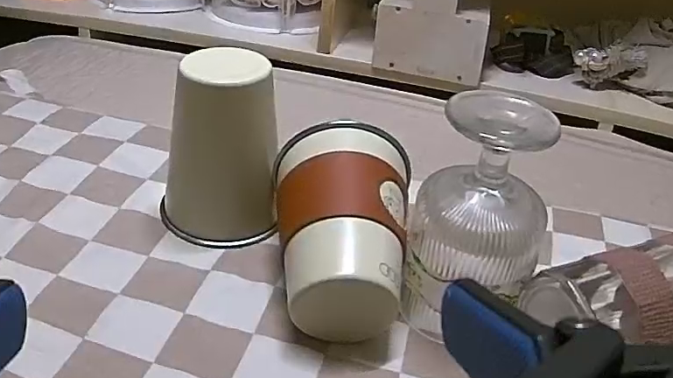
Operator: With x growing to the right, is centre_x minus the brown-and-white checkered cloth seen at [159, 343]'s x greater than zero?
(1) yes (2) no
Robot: 1
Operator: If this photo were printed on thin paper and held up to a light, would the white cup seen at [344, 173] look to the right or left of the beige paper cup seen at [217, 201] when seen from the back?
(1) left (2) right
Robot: 1
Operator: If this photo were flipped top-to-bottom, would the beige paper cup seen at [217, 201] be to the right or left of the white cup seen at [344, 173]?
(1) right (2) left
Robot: 2
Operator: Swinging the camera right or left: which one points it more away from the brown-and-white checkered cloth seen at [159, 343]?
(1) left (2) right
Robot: 2
